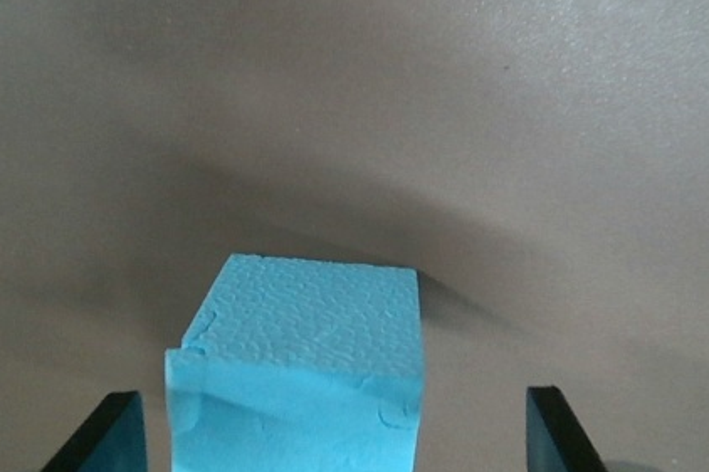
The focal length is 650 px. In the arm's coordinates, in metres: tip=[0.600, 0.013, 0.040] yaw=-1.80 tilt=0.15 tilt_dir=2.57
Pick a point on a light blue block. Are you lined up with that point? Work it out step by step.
Light blue block: at (296, 375)
Where the gripper would land: (337, 397)
Error right in the image ≈ -0.007 m
Error up in the image ≈ 0.018 m
Image right, in the arm's axes = (cos(yaw), sin(yaw)) = (cos(-1.80), sin(-1.80)) = (-0.227, -0.974)
Image up, in the arm's axes = (-sin(yaw), cos(yaw)) = (0.974, -0.227)
Move = error right × image right + error up × image up = -0.007 × (-0.227, -0.974) + 0.018 × (0.974, -0.227) = (0.019, 0.003) m
New position = tip + move = (0.600, 0.013) + (0.019, 0.003) = (0.619, 0.016) m
Length of the move = √(0.019² + 0.003²) = 0.019 m
Lined up (within 0.02 m)? 0.019 < 0.02, so yes
